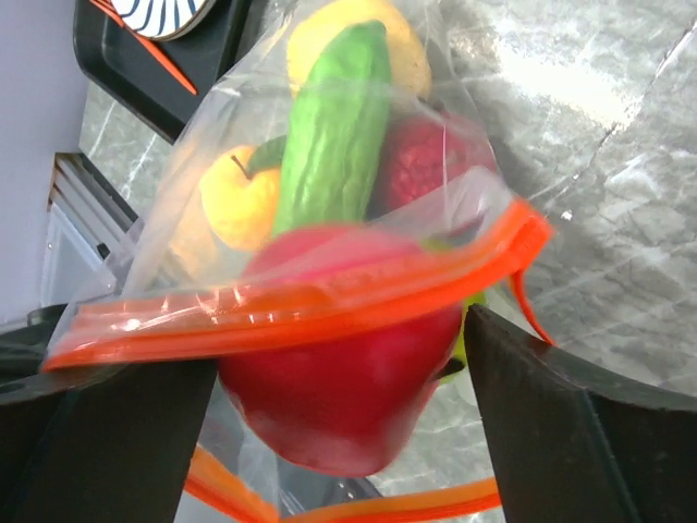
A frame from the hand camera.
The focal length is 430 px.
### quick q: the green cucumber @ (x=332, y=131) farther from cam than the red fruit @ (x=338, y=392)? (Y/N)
Y

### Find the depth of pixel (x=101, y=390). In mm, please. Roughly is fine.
80 millimetres

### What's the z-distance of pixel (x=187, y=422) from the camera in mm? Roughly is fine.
119 millimetres

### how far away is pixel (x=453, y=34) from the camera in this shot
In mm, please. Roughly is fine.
255 millimetres

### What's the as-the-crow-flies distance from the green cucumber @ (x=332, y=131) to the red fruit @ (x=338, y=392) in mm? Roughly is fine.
124 millimetres

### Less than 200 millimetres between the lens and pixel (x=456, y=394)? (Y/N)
N

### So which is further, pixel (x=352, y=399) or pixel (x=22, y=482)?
Pixel (x=352, y=399)

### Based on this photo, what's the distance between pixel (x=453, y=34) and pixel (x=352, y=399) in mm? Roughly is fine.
229 millimetres

